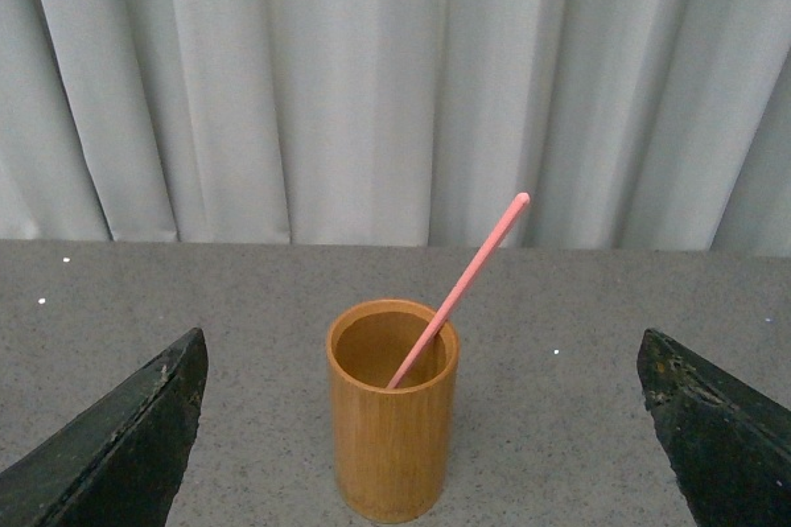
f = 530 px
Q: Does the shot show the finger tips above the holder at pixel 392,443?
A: yes
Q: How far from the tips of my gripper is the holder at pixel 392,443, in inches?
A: 9.2 in
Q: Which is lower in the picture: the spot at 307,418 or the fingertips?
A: the spot at 307,418
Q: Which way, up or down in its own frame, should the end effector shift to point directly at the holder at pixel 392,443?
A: down
